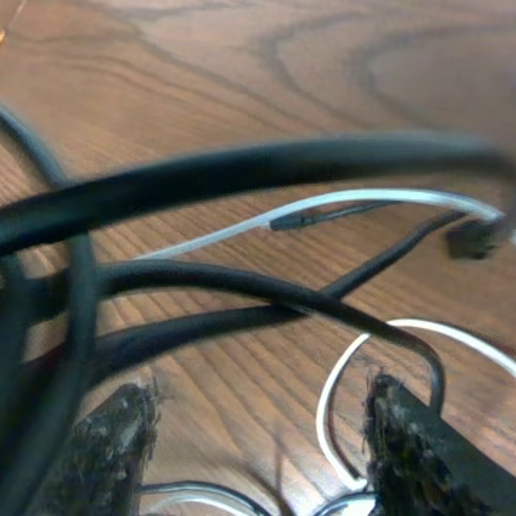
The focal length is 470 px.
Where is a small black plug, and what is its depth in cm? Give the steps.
Location: (469, 238)
Edges: (470, 221), (470, 258)
Size in pixels = 258 - 221 = 37 px
True size ≈ 1.9 cm
Distance from the camera = focal length * true size / size in pixels = 470 * 1.9 / 37 = 24.1 cm
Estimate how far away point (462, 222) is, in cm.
23.3
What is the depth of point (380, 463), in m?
0.086
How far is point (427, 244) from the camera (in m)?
0.240
